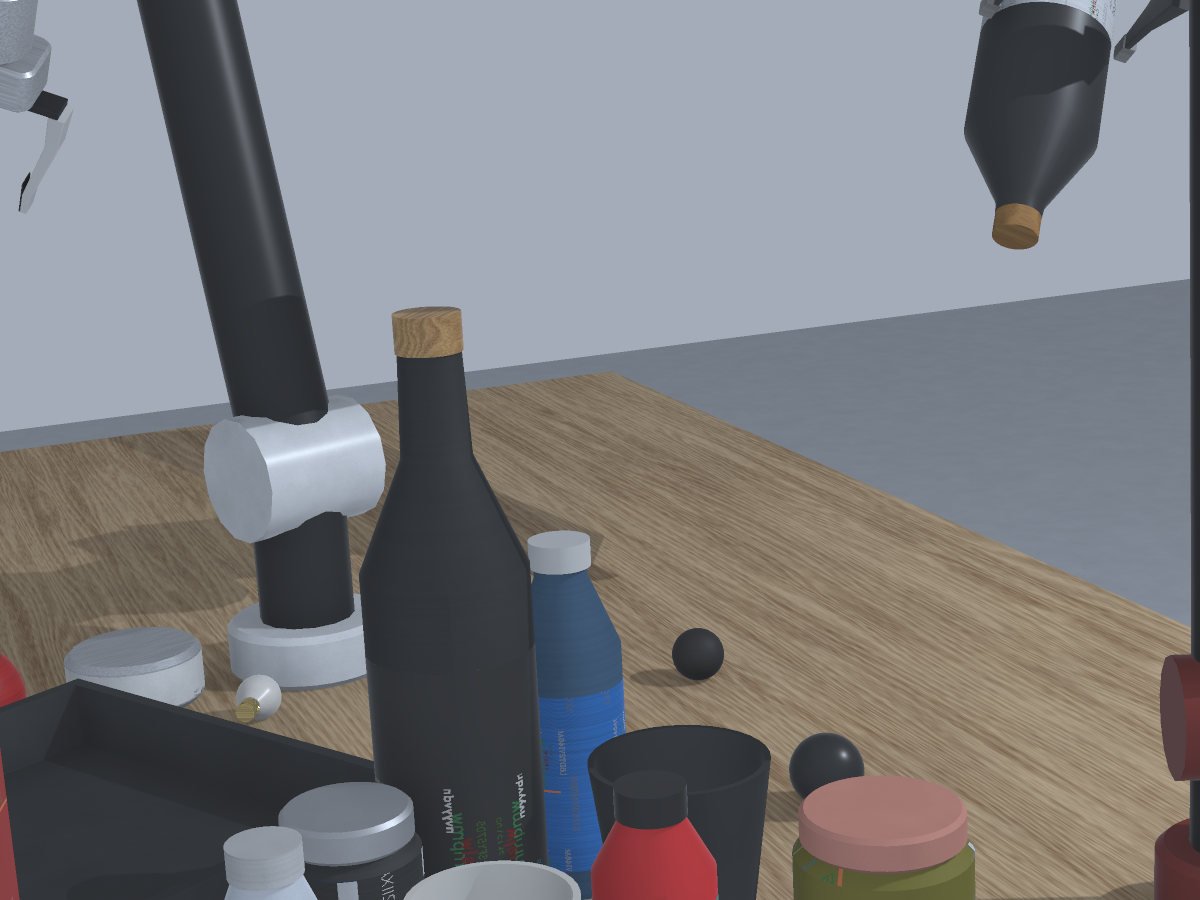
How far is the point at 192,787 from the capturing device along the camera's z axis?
1.17 m

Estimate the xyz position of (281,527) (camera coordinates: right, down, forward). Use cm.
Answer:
(-19.9, 4.9, 130.7)

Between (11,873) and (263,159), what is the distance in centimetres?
62.3

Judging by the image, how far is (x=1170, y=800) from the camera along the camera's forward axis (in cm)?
109.4

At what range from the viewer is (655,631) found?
4.601 feet

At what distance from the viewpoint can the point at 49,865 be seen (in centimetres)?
108.0

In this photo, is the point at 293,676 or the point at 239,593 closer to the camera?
the point at 293,676

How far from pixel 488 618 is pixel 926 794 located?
7.86 inches

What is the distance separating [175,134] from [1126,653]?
2.234 feet

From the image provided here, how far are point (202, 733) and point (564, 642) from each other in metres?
0.28

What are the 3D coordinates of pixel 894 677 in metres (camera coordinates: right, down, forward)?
(0.182, 0.141, 1.294)

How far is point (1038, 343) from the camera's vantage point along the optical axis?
5802mm

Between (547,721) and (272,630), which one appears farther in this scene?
(272,630)

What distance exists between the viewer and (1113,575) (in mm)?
3741

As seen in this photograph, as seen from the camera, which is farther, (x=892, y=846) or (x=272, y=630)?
(x=272, y=630)

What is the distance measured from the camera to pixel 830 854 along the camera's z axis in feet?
2.77

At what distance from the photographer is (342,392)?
18.496 ft
